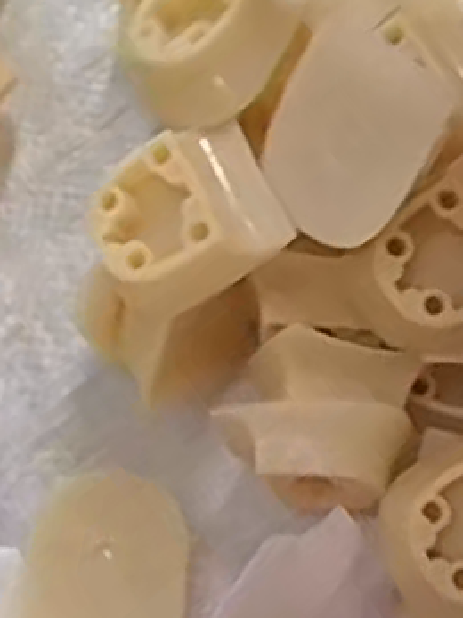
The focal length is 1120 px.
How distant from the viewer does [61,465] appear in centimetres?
31.4

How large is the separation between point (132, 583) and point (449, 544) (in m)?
0.080

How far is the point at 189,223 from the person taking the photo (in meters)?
0.255

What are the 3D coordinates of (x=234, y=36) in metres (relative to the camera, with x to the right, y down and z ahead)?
(0.001, -0.065, 0.265)

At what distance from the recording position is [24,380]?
31.9 cm

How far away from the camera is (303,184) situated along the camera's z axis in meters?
0.260

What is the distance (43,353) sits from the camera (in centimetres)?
32.0

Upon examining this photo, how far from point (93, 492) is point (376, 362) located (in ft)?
0.255

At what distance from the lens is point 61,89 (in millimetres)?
333

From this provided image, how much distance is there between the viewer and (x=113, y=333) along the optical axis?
0.283 metres

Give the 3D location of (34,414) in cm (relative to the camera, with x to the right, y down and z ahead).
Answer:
(-5.3, 2.8, 31.7)

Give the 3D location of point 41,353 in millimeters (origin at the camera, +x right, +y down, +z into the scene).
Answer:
(-52, 12, 320)

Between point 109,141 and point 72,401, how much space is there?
7.5 cm

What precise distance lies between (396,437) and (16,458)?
106 millimetres

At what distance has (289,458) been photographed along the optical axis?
0.880 ft

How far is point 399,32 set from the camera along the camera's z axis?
0.267m

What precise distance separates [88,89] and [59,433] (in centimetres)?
9.9

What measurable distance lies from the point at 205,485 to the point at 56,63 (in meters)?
0.130
